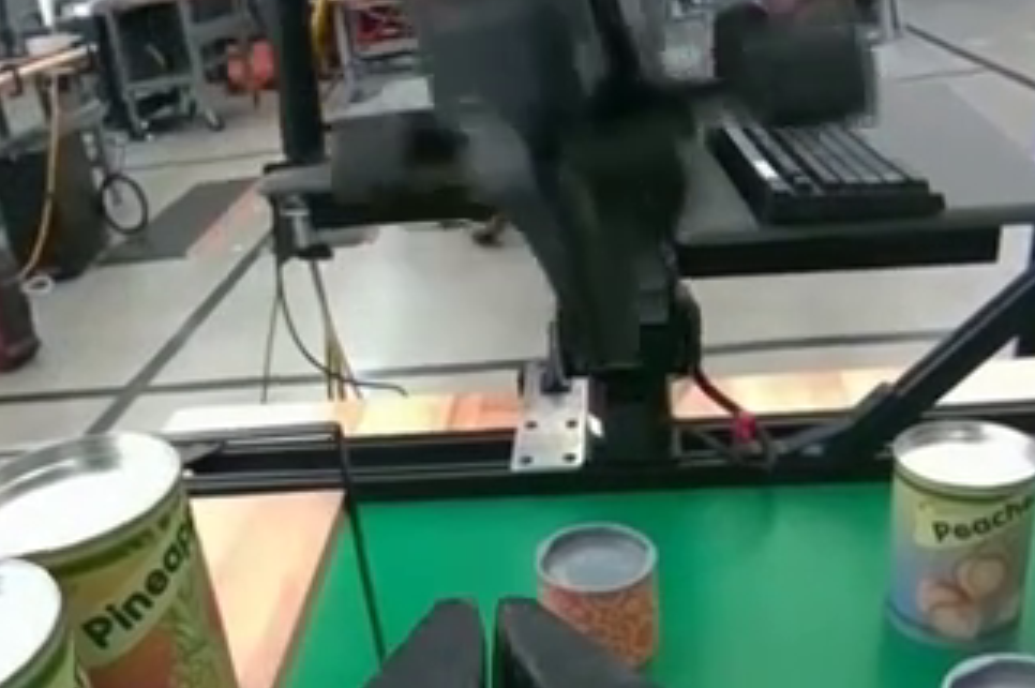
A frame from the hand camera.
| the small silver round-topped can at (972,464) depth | 50.9 cm |
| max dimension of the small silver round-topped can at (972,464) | 11.4 cm |
